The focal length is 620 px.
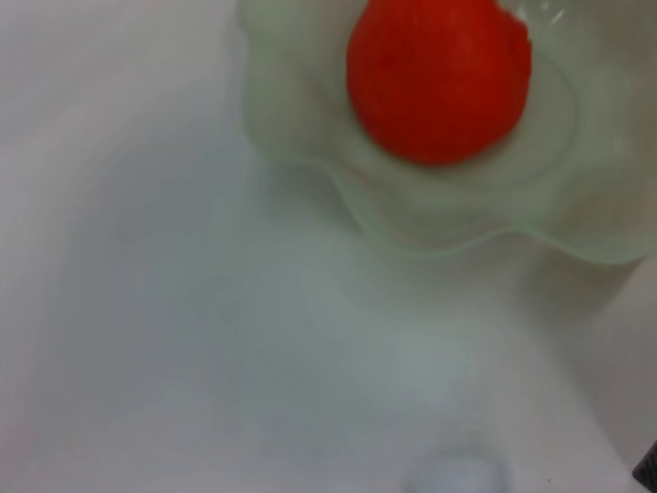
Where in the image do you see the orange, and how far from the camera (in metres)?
[436,77], 0.245 metres

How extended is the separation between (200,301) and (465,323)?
0.368 ft

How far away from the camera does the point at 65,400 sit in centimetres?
25.3

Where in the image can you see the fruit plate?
[309,154]

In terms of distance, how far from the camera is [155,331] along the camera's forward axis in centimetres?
26.3

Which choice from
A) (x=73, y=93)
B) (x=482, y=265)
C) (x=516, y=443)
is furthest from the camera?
(x=73, y=93)

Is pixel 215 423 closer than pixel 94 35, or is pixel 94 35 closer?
pixel 215 423

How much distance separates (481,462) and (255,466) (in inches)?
3.35

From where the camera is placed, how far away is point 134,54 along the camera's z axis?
1.077 feet

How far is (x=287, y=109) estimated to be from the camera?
0.258m

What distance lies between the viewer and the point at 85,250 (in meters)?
0.281

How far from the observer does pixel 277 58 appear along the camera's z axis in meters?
0.269

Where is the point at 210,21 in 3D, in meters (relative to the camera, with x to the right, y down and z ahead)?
(-0.067, -0.121, 0.335)

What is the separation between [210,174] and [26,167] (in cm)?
9.0

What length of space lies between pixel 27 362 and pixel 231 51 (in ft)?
0.587

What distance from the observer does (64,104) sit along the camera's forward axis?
317 mm

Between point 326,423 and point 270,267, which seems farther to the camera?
point 270,267

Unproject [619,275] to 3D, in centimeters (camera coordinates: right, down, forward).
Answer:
(11.8, 1.2, 26.1)

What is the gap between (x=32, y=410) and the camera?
0.827 feet
